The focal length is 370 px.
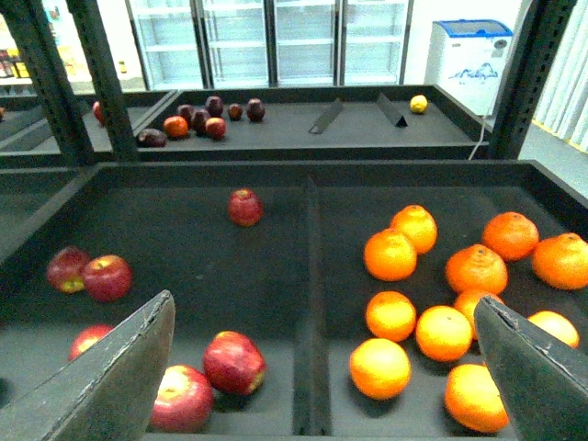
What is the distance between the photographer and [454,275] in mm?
611

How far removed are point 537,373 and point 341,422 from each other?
433 millimetres

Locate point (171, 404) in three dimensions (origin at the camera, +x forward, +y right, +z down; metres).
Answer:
(0.401, -0.136, 0.199)

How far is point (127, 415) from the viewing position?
0.077 metres

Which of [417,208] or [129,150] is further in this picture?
[129,150]

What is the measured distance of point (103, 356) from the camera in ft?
0.238

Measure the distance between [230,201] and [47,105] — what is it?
554 millimetres

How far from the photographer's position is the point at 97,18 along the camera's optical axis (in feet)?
2.823

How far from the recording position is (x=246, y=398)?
0.479 meters

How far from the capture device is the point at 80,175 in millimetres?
926

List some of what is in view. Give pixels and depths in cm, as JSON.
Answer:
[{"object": "lemon", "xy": [418, 103], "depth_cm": 152.7}]

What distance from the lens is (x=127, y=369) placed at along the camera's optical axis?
0.248 feet

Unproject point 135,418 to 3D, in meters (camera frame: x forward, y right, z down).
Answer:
(0.080, -0.035, 0.043)

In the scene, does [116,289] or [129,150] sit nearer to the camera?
[116,289]

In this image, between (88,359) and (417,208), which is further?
(417,208)

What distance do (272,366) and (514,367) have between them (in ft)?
1.573

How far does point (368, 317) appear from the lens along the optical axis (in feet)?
1.824

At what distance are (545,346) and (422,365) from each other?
489 mm
